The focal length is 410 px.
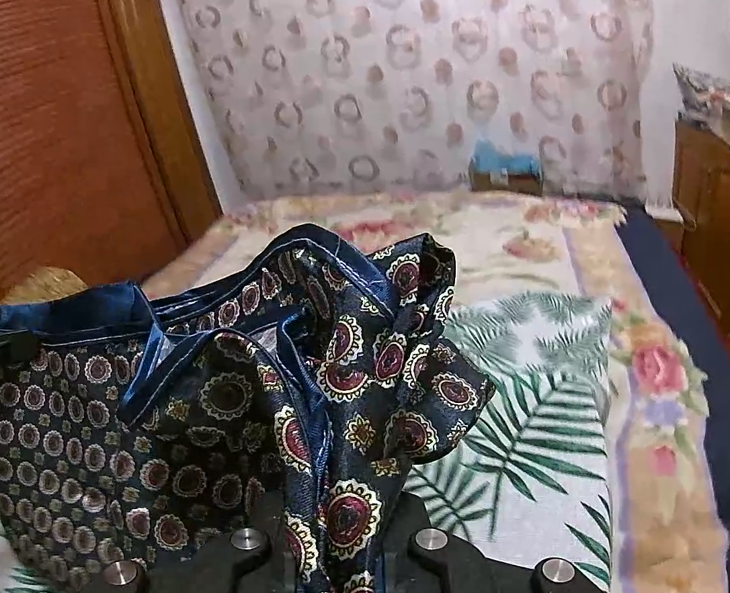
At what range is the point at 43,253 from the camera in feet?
2.862

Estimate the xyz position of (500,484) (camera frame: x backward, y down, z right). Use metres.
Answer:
(-0.207, 0.099, 0.075)

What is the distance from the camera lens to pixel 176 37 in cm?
190.7

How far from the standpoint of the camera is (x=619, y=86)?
147.5 centimetres

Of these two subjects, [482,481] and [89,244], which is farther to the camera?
[89,244]

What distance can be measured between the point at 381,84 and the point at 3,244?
65.84 inches

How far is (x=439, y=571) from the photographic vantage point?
66 mm

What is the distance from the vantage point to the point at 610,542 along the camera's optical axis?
165mm

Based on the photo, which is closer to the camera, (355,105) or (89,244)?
(89,244)

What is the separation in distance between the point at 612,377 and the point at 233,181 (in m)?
2.252

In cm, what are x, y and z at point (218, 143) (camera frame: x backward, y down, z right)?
(-225.6, -90.3, -81.5)

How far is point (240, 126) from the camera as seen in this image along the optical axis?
2162 mm

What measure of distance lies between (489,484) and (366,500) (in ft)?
0.496

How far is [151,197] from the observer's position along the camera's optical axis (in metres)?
1.270

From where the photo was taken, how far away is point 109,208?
3.601 feet

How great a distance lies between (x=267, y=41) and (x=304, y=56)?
21.7cm

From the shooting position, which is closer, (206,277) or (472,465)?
(472,465)
